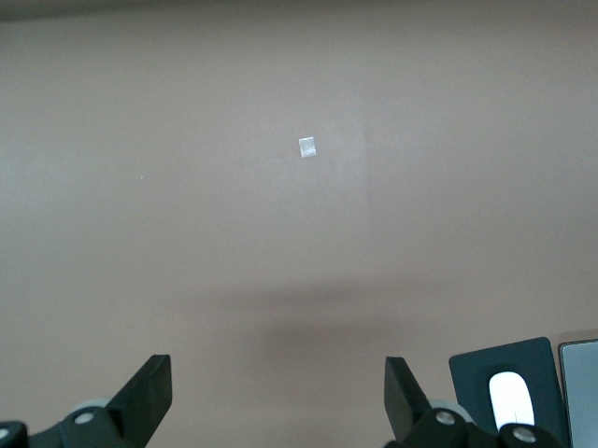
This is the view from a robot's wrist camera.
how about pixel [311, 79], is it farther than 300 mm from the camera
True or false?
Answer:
True.
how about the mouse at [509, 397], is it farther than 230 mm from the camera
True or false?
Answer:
True.
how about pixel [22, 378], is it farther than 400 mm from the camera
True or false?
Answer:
True.
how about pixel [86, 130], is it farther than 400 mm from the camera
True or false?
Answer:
True.
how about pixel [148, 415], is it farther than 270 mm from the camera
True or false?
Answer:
False.
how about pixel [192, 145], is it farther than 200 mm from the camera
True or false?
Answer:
True.
